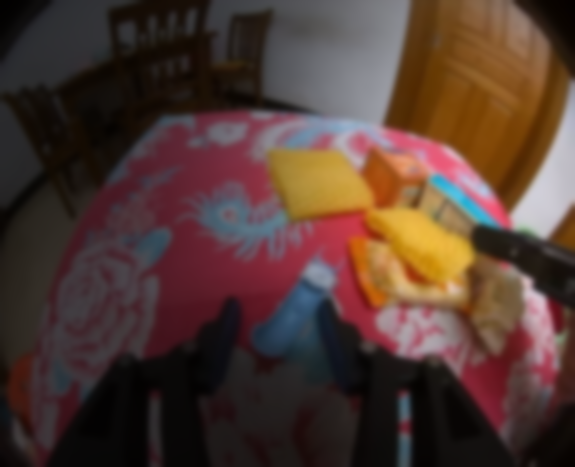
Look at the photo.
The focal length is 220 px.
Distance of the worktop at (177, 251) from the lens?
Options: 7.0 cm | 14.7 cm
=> 14.7 cm
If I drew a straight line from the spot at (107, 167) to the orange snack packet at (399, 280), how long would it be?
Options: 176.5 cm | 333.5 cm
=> 176.5 cm
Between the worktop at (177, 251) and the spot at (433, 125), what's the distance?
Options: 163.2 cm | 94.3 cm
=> 163.2 cm
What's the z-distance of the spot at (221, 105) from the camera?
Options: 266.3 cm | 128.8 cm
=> 128.8 cm
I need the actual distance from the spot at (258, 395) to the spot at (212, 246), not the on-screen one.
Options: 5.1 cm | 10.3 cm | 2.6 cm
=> 10.3 cm
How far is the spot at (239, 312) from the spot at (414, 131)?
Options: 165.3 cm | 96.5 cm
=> 165.3 cm
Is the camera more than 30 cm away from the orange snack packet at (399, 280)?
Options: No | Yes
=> No
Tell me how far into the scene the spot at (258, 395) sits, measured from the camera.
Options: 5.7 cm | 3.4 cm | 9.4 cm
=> 9.4 cm
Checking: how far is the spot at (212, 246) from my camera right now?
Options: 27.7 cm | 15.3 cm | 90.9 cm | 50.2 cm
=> 15.3 cm
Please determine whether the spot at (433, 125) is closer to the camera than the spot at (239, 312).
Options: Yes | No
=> No
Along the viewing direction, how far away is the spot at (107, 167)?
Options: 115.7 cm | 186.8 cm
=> 115.7 cm
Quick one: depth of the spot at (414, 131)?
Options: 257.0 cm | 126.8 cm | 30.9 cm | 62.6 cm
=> 126.8 cm
